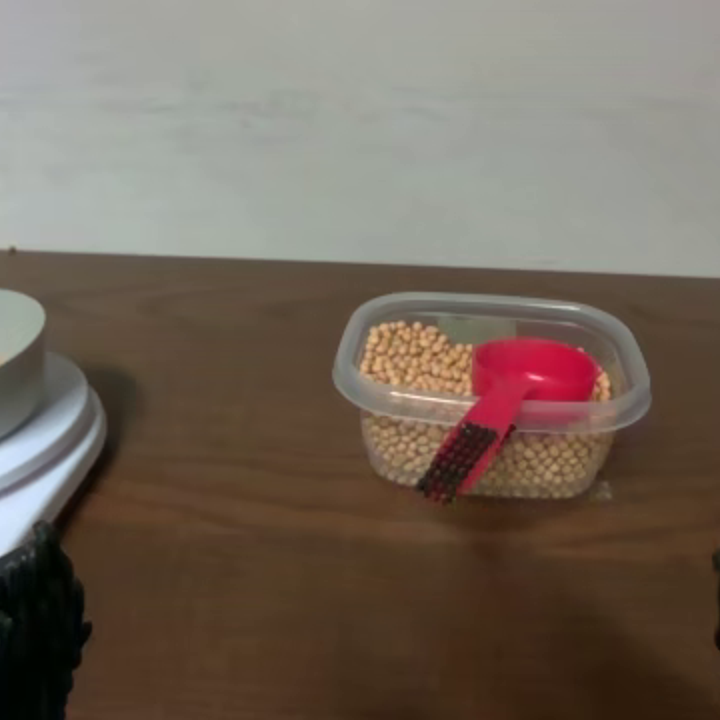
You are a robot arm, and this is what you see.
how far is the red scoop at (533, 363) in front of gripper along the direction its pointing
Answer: 25.5 centimeters
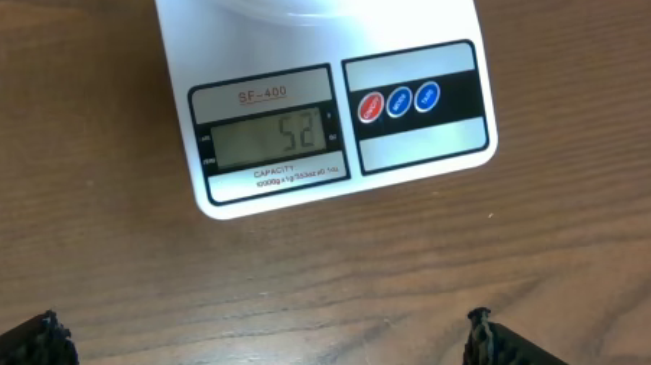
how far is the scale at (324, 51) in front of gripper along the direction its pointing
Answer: 15.3 centimeters
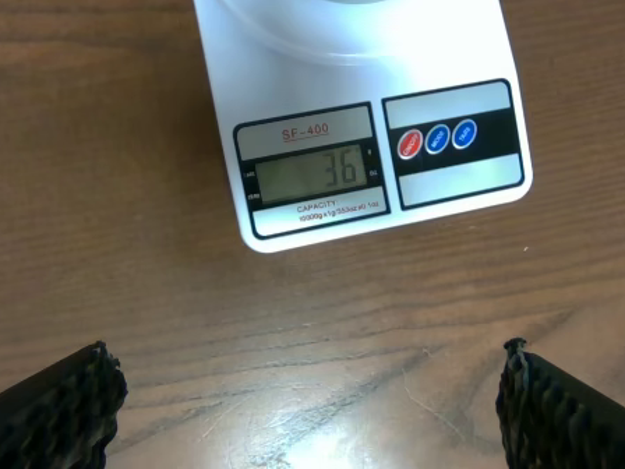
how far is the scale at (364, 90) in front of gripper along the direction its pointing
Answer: 15.3 centimeters
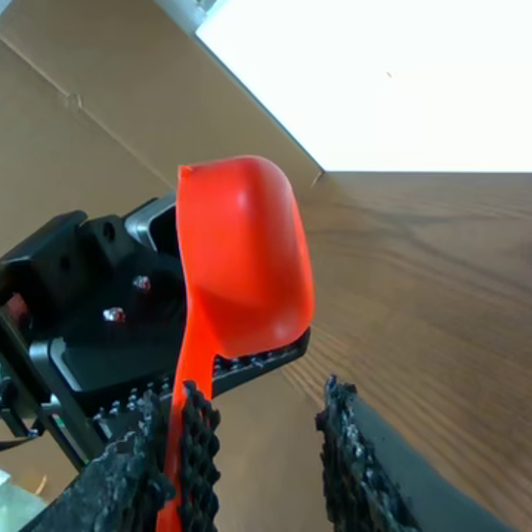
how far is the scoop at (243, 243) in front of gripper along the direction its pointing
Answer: 4.6 centimeters
